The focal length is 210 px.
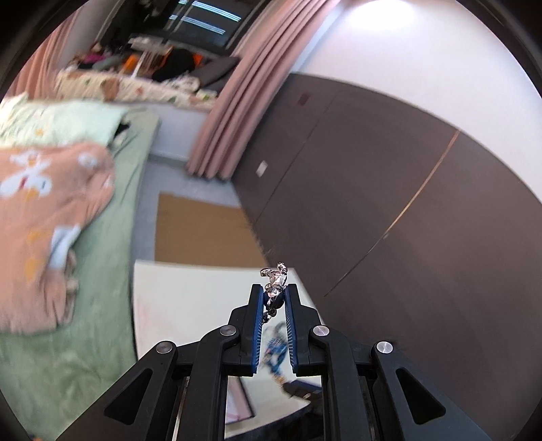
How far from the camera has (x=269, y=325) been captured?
431 millimetres

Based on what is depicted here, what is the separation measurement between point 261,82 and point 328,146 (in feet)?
2.656

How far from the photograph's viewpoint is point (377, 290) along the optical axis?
28.45 inches

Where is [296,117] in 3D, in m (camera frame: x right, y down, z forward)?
(0.162, -0.794, 1.238)

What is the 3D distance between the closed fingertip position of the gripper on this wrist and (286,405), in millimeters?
321

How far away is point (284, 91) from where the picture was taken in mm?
1387

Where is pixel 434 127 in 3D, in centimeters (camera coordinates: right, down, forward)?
(63.6, -42.5, 55.3)

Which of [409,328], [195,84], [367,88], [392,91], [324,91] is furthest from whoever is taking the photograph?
[195,84]

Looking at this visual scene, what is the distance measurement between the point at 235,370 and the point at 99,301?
14.07 inches

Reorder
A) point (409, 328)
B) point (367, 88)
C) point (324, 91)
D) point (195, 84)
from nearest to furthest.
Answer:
1. point (409, 328)
2. point (367, 88)
3. point (324, 91)
4. point (195, 84)

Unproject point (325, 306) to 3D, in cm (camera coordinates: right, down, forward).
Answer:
(24.6, 32.8, 90.7)

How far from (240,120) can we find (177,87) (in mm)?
627

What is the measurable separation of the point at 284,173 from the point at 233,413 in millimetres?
1243

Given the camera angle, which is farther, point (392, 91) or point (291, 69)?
point (291, 69)

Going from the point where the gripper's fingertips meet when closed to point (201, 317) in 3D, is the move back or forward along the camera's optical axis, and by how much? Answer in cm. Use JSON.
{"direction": "forward", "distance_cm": 23.2}

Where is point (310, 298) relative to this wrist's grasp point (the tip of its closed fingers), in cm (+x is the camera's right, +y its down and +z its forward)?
(18.9, 27.3, 85.5)

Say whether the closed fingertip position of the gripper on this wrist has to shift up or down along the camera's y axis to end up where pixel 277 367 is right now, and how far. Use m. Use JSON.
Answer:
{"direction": "down", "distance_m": 0.225}

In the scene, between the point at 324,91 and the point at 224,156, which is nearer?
the point at 324,91

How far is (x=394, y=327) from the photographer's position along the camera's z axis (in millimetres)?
633

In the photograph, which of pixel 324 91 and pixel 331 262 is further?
pixel 324 91

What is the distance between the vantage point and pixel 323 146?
1032 mm

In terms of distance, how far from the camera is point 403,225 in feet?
2.193

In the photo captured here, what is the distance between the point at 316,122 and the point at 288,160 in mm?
302

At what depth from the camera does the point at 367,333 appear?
0.715m

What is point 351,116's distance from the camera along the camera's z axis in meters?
0.888

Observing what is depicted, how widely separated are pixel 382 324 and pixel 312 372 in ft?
2.583

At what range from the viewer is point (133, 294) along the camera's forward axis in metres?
0.315
